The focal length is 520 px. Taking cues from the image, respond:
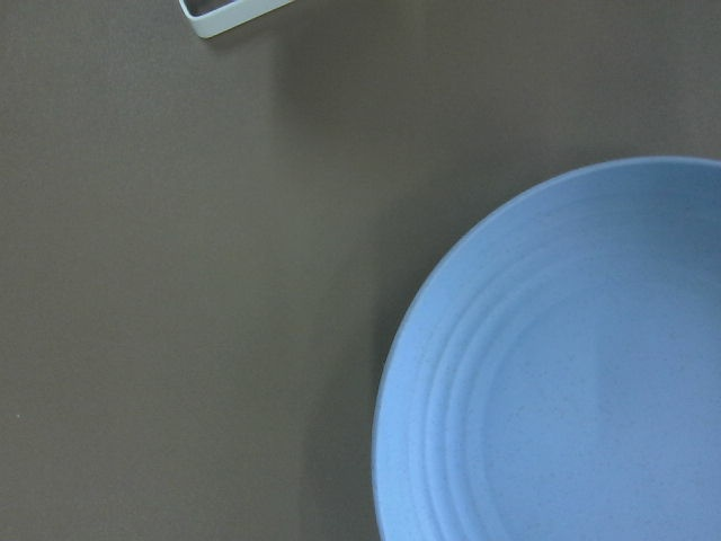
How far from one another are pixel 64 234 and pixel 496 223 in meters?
0.184

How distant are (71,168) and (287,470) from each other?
16.3 centimetres

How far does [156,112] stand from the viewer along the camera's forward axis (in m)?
0.237

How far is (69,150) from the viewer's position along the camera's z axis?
0.235 meters

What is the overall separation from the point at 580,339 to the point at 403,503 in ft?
0.321

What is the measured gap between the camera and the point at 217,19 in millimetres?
235

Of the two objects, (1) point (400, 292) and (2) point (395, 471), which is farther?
(1) point (400, 292)

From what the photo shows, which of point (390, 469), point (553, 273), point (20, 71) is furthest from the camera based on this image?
point (20, 71)

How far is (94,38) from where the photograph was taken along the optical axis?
0.241 meters

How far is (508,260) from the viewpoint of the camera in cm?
21.2

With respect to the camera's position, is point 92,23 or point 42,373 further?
point 92,23

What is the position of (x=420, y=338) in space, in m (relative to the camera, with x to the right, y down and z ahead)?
(0.023, 0.025, 0.202)

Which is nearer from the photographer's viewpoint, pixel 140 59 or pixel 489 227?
pixel 489 227

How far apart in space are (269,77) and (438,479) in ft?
0.616

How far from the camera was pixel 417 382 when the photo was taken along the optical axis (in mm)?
204

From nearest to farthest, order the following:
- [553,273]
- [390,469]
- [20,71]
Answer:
[390,469]
[553,273]
[20,71]

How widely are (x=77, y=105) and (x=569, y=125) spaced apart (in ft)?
0.730

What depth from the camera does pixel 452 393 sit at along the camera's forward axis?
211mm

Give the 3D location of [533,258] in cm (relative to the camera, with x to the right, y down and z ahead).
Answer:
(7.1, -0.6, 21.5)

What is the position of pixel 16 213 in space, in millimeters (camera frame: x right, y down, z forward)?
(-153, -27, 231)

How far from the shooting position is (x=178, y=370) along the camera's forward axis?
0.222 meters

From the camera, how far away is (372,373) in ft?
0.724

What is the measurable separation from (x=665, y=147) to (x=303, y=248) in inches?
6.58
